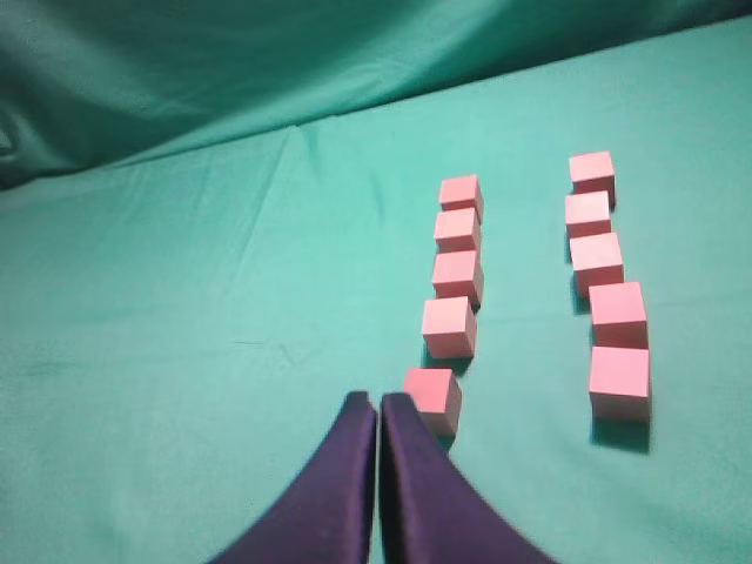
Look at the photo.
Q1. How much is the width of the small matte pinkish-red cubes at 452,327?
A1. Approximately 3.8 centimeters

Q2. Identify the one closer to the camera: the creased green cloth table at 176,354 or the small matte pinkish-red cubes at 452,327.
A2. The small matte pinkish-red cubes

